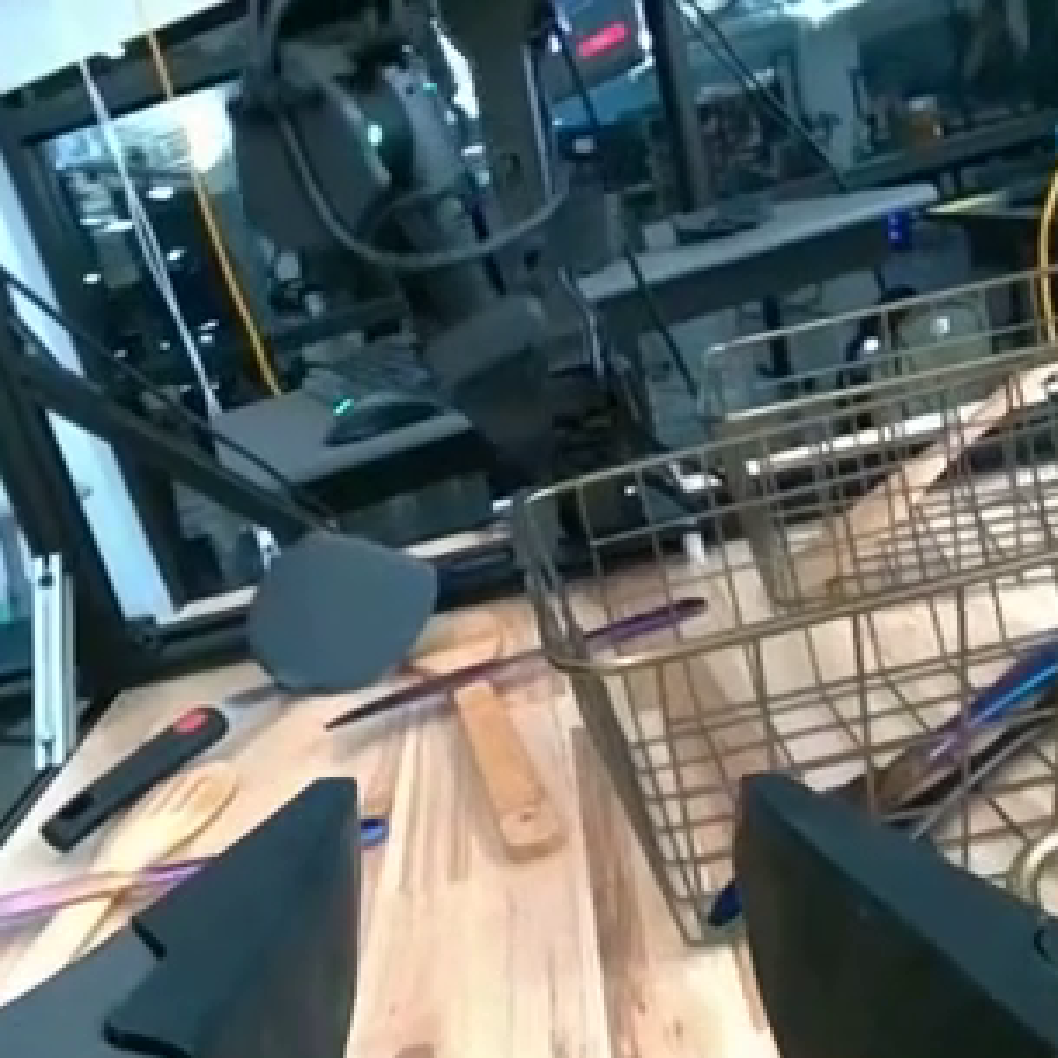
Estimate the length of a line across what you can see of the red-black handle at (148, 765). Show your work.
Actual size: about 11.7 cm
Opposite edges: (47, 841), (222, 711)
Size in the image = sqrt((222 - 47)^2 + (841 - 711)^2) = 218 px
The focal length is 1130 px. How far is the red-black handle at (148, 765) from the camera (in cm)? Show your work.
Depth = focal length * actual size / size in the image = 1130 * 11.7 / 218 = 60.6 cm
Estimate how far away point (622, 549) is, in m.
0.758
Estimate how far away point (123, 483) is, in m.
3.766
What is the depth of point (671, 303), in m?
1.103
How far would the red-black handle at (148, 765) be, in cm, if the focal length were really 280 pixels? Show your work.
Depth = focal length * actual size / size in the image = 280 * 11.7 / 218 = 15.0 cm
